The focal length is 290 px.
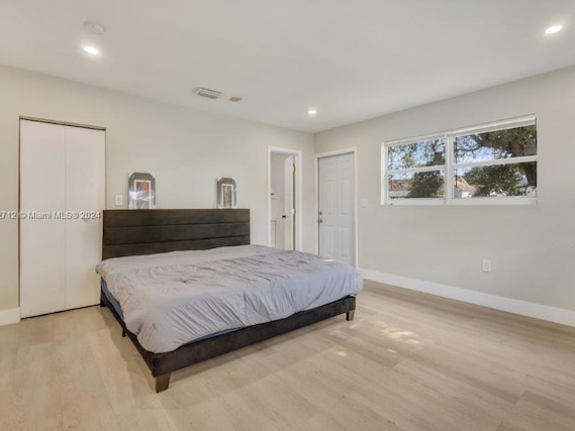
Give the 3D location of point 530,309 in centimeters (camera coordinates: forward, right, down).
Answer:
(309, 258, 100)

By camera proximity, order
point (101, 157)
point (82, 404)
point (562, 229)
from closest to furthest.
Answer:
point (82, 404)
point (562, 229)
point (101, 157)

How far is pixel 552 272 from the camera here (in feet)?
9.70

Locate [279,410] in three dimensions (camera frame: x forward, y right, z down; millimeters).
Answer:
(1712, -45, 1132)

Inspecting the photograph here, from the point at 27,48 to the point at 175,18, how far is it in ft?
5.02

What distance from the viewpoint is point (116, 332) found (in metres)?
2.77

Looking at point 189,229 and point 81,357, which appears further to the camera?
point 189,229

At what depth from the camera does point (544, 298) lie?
300 cm

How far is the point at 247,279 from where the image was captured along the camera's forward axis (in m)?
2.40

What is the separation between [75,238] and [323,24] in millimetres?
3355

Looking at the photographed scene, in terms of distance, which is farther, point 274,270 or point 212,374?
point 274,270

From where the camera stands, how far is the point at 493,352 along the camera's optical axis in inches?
92.5

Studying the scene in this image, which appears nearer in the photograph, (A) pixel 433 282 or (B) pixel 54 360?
(B) pixel 54 360

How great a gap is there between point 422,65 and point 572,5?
1.07 metres

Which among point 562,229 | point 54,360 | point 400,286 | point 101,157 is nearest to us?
point 54,360

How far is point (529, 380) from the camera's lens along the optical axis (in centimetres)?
198

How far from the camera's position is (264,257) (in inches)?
130

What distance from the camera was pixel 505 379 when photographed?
1.99m

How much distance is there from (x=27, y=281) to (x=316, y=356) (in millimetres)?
3057

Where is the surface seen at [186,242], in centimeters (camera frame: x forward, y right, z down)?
(393, -134, 36)

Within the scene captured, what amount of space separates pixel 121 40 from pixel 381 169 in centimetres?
358

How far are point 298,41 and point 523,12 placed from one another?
5.40 feet

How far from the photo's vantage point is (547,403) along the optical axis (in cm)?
175
